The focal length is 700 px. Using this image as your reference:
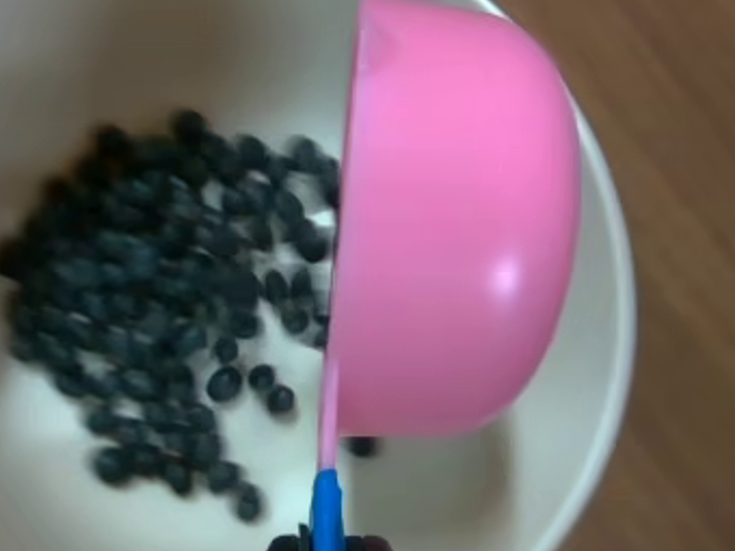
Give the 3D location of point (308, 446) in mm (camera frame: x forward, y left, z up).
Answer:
(197, 17, -49)

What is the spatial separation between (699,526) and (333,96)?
22.4cm

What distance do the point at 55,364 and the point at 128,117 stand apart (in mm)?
70

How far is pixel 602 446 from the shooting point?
6.17 inches

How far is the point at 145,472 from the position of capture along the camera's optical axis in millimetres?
181

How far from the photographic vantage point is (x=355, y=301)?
8.9cm

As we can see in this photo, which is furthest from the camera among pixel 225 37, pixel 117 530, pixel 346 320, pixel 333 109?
pixel 333 109

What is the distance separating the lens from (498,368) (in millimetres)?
94

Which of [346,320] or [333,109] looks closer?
[346,320]

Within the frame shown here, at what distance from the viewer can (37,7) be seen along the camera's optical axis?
150 millimetres

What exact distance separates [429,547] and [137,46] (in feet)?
0.47

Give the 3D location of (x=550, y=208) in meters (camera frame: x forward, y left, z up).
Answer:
(0.093, -0.024, 0.009)

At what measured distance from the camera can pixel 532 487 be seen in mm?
161

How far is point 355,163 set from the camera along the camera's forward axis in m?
0.09

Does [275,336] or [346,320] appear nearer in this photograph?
[346,320]

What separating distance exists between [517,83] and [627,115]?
0.786 feet

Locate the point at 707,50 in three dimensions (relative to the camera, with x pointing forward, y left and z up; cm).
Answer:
(33.9, -15.8, 10.4)

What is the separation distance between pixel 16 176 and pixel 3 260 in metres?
0.02

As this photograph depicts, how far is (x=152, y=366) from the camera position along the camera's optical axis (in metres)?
0.18

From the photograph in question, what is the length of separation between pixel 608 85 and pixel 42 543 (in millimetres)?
283

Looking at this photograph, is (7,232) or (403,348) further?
(7,232)

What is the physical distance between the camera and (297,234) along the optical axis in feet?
0.69

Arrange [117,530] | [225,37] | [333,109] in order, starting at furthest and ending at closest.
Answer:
1. [333,109]
2. [225,37]
3. [117,530]
